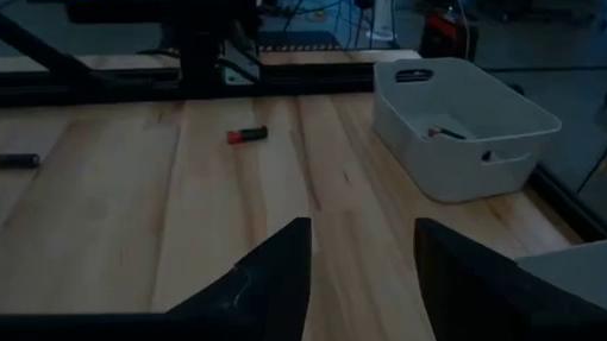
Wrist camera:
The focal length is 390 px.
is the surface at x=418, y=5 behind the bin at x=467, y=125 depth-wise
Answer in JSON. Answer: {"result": true}
